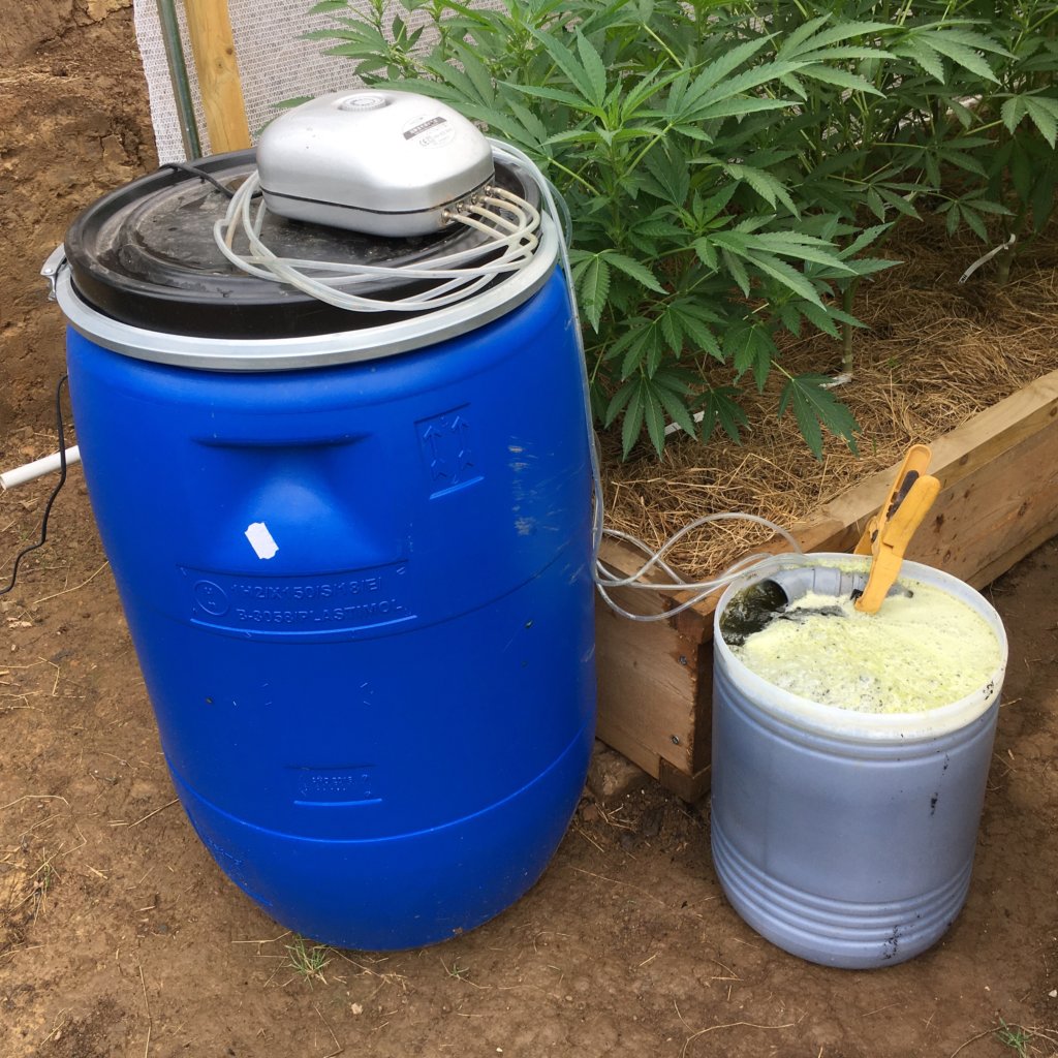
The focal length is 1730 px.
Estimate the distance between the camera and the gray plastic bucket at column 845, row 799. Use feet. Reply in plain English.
5.5 ft from the camera.

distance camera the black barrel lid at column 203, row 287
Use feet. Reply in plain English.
4.8 ft from the camera.

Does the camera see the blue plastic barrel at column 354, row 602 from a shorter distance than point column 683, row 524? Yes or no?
yes

